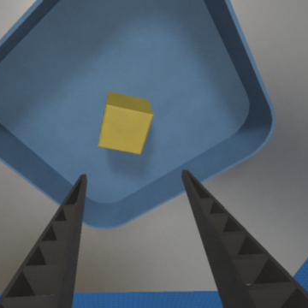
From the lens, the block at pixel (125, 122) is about 19.3 centimetres away.
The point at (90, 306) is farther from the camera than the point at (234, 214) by 201.2 centimetres.
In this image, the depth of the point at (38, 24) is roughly 17.8 centimetres.
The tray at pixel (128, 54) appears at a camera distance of 20.2 centimetres.
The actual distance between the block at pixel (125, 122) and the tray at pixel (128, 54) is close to 6.5 centimetres.
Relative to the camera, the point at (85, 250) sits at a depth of 35.1 centimetres.
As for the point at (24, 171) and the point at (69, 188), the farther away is the point at (69, 188).
